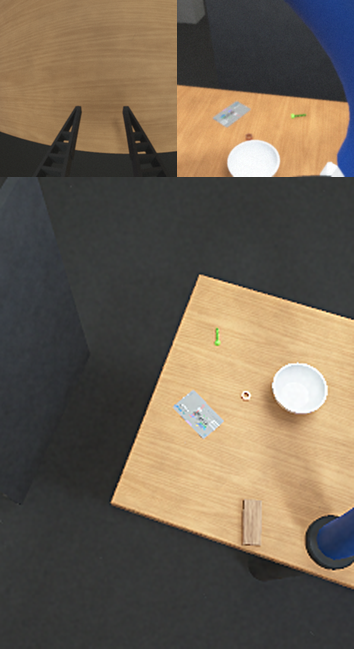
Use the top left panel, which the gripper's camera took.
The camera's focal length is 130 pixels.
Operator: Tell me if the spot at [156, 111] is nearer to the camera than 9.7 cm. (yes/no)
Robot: No
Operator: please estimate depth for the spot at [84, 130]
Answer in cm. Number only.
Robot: 19.6
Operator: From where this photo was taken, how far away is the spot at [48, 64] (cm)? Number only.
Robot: 19.2
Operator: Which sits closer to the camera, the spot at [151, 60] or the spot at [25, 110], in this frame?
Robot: spot at [151, 60]
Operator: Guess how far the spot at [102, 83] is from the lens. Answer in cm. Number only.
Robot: 17.2
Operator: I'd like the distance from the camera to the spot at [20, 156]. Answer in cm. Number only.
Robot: 125.6
